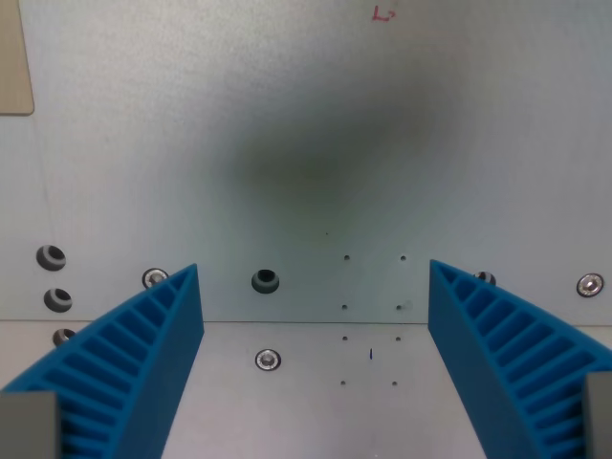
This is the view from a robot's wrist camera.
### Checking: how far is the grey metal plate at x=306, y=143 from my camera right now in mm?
340mm

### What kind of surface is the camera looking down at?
A pale grey metal-looking surface with holes

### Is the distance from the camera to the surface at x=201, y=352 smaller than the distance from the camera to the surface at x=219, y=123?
nope

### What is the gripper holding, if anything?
Nothing

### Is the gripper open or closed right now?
Open

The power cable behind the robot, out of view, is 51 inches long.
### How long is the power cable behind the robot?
The power cable is 51 inches long.

